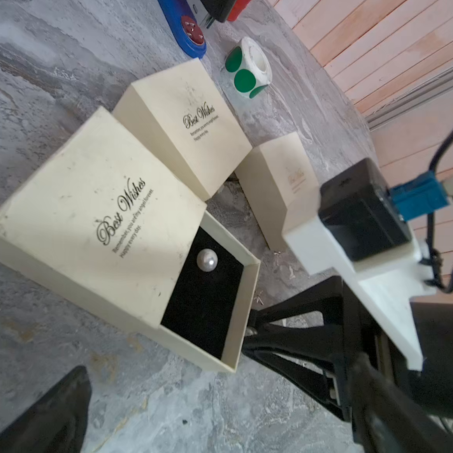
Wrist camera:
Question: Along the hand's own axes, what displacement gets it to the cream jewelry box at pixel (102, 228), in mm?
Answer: Shift 53 mm to the left, 33 mm up and 43 mm forward.

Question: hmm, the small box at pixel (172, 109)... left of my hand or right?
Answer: Easy: left.

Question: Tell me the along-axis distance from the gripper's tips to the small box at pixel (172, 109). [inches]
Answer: It's 4.7 in.

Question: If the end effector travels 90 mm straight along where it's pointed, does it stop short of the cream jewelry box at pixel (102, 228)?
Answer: nope

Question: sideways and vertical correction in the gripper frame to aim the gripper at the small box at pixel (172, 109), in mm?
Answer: The alignment correction needed for the small box at pixel (172, 109) in the gripper's own frame is 30 mm to the left and 74 mm up.

